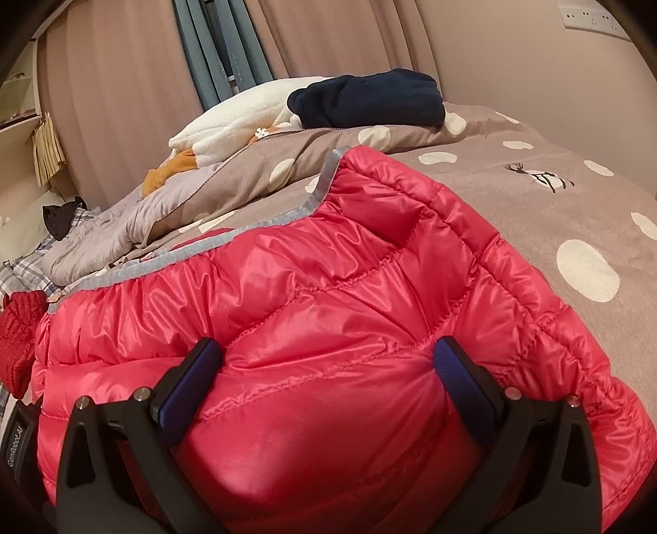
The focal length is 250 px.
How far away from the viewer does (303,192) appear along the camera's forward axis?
0.37 metres

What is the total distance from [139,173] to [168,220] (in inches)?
40.63

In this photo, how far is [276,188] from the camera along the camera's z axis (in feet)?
1.31

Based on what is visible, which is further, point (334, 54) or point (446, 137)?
point (334, 54)

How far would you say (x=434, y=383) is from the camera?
9.4 cm

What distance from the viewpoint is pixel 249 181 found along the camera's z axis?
38.2 centimetres

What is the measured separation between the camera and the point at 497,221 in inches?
7.59

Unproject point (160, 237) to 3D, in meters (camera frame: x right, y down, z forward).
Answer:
(-0.330, -0.060, 0.409)

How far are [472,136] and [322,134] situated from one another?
1.004 ft

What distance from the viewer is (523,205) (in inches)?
7.76

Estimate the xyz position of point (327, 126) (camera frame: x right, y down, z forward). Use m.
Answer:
(-0.004, -0.279, 0.441)

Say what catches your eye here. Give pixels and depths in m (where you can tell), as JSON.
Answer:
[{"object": "grey-edged hem", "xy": [320, 193]}, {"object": "navy garment", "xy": [370, 103], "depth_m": 0.396}, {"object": "plush", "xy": [246, 119], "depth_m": 0.502}, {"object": "jacket", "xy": [329, 288]}]

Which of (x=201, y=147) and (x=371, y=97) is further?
(x=201, y=147)

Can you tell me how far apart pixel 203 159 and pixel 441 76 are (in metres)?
1.26

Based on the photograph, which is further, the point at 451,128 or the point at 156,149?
the point at 156,149

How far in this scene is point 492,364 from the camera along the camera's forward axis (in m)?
0.09

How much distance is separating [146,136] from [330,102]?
1.12 m

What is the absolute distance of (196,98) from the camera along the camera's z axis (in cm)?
86.8
